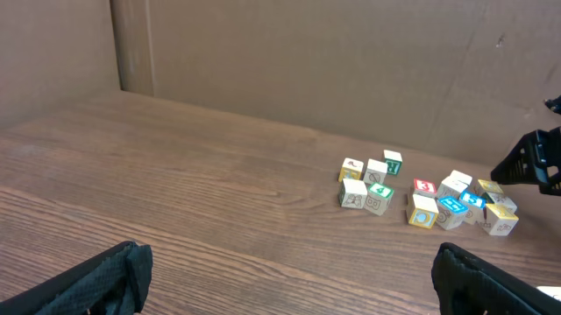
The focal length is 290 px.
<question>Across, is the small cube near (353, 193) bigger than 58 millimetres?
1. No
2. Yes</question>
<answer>1.</answer>
